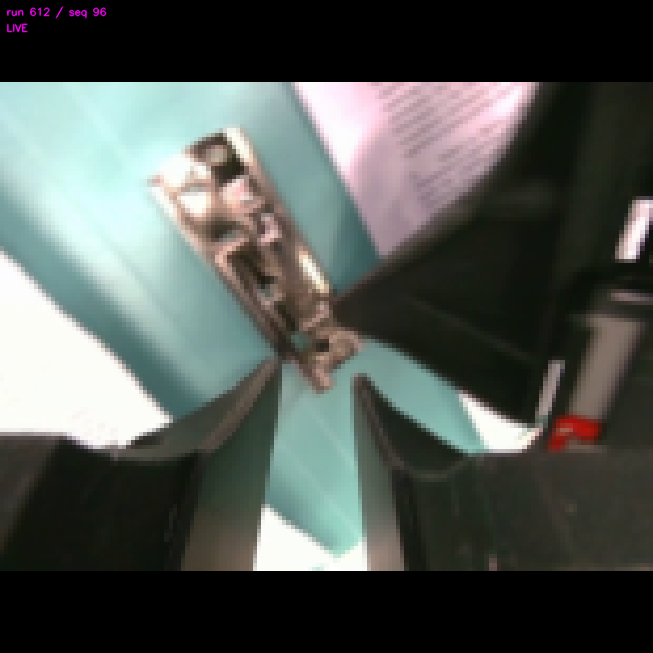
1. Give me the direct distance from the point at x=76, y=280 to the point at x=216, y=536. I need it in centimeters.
10.6 centimetres
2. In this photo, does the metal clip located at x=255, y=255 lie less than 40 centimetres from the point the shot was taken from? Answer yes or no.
Yes
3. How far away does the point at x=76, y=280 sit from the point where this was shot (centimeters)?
13.4 centimetres
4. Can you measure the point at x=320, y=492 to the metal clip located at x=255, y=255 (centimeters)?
12.2 centimetres
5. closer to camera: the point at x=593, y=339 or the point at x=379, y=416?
The point at x=593, y=339
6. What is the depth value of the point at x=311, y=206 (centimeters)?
14.6 centimetres
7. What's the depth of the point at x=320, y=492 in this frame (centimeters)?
19.9 centimetres
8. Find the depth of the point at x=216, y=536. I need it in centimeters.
7.0 centimetres
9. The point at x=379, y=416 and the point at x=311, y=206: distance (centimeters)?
8.4 centimetres
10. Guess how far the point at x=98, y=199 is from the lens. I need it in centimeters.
12.7 centimetres
